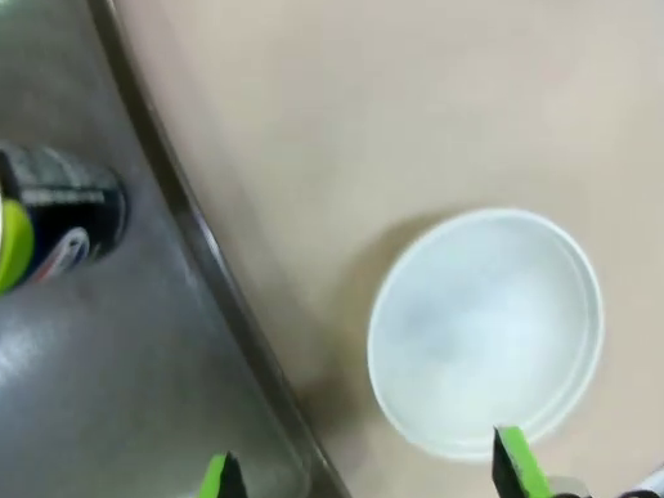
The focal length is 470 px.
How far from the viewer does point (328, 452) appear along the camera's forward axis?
0.225 meters

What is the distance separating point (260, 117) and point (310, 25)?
51 millimetres

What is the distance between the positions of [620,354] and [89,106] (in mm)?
322

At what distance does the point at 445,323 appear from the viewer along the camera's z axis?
21.6 cm

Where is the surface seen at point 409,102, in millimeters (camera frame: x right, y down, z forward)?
(37, -71, 215)

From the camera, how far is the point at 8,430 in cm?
18.6

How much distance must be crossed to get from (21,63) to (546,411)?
328mm

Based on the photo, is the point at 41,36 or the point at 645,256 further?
the point at 645,256

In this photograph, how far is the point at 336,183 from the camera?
8.49 inches

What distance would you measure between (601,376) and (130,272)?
0.266 metres

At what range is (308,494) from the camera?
0.736 ft

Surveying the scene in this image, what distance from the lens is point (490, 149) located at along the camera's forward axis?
22.2cm

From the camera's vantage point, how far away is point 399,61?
0.212 m

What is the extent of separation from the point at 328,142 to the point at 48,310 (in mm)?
156

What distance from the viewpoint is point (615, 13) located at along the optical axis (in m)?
0.227

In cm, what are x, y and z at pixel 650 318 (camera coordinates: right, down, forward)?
(20.4, 4.2, 24.8)

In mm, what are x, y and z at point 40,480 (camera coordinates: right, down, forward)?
(-155, 120, 190)

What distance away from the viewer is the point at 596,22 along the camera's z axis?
0.225 m

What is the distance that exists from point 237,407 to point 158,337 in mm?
50
